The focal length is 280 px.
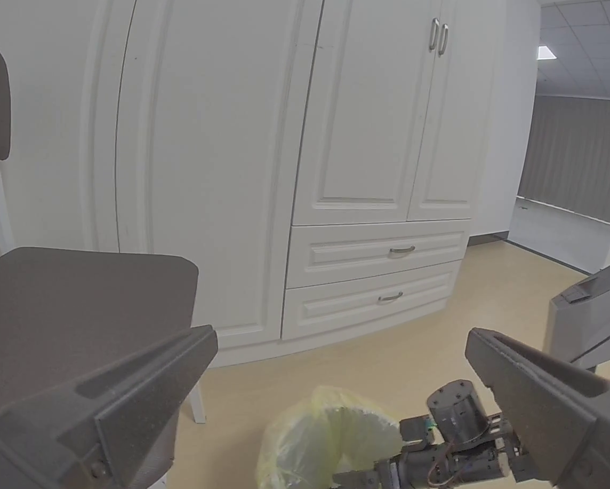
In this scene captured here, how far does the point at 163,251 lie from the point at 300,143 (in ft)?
1.300

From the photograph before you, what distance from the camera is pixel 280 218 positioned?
0.679m

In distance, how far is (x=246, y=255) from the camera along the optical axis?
0.684 metres

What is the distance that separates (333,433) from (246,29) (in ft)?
2.630

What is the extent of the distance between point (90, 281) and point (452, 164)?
3.353ft

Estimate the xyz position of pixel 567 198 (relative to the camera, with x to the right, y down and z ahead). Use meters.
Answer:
(5.545, -0.765, 4.276)

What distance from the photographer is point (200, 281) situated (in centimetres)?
66.6

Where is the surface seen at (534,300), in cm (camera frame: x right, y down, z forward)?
(126.6, 36.7, 125.2)

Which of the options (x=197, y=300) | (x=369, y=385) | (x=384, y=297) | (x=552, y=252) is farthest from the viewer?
(x=552, y=252)

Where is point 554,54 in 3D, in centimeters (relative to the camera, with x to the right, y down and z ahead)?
(411.9, -301.7, 275.4)

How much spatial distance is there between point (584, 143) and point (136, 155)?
7.266 meters

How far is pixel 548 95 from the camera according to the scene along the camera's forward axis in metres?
4.172

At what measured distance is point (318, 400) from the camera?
1.503 ft

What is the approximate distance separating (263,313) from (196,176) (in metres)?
0.408

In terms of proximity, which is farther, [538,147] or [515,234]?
[538,147]

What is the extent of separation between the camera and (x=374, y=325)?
3.293 ft

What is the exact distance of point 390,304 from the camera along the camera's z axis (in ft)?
3.219

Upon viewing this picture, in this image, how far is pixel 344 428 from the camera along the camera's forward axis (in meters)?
0.460

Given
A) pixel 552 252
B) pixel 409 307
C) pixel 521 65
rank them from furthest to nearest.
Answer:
pixel 552 252 → pixel 521 65 → pixel 409 307

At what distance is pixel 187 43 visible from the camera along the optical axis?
442 millimetres

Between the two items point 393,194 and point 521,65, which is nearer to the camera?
point 393,194

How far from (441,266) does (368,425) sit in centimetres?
76.6
